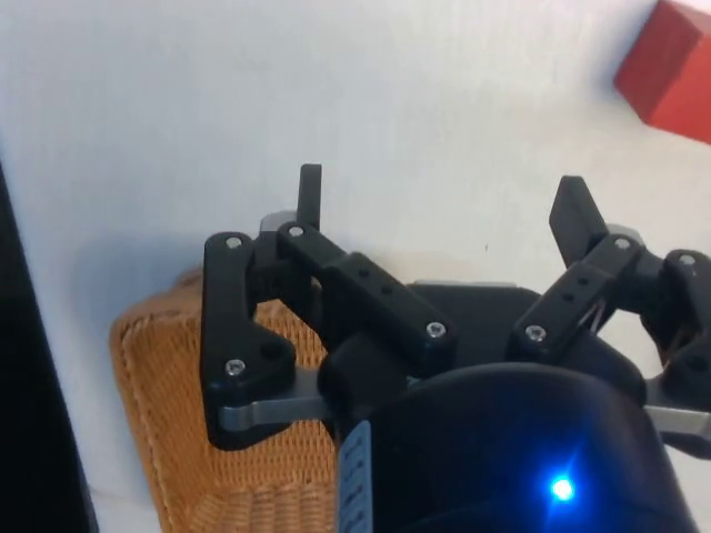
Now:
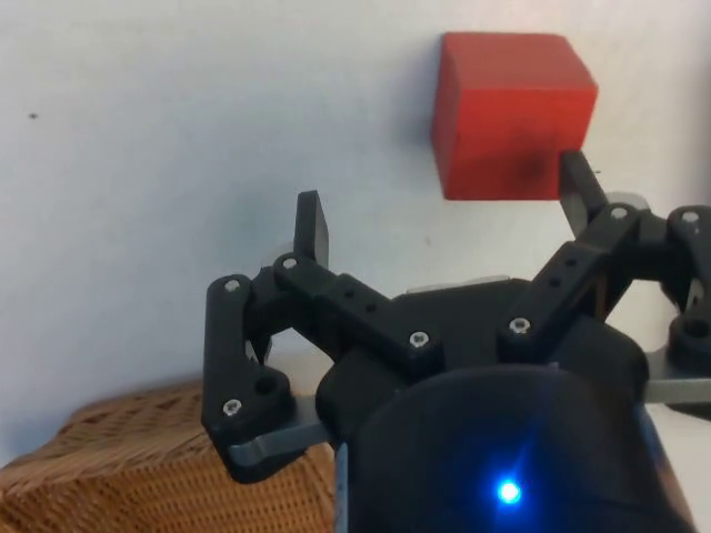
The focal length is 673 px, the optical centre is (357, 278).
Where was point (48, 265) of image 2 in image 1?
[249, 117]
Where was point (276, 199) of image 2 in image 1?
[470, 104]
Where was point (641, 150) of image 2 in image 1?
out of view
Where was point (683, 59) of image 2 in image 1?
out of view
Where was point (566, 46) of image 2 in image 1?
out of view
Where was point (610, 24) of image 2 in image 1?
out of view
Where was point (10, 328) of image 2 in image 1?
[180, 170]
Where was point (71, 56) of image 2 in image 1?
out of view
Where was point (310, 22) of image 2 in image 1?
out of view
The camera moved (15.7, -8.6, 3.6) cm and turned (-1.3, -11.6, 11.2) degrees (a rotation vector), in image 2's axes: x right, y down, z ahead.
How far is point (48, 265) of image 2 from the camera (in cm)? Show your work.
Same point in image 1: (249, 117)
Lens distortion: small
With the camera's turn undone = (249, 117) rotated by (1.3, 11.6, -11.2) degrees = (355, 114)
Shift in x = 355 - 48 = 307 px
Pixels from centre = 355 - 357 = -2 px
Depth = (focal length * move right - pixels from centre * move ahead) / shift = (673 * 15.7 - (-2) * 3.6) / 307 = (10566.1 - (-7.2)) / 307 = 10573.3 / 307 = 34.4 cm
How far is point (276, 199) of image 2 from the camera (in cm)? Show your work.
Same point in image 1: (470, 104)
Lens distortion: small
With the camera's turn undone = (470, 104) rotated by (1.3, 11.6, -11.2) degrees = (577, 45)
Shift in x = 577 - 276 = 301 px
Pixels from centre = 577 - 357 = 220 px
Depth = (focal length * move right - pixels from centre * move ahead) / shift = (673 * 15.7 - 220 * 3.6) / 301 = (10566.1 - 792) / 301 = 9774.1 / 301 = 32.5 cm
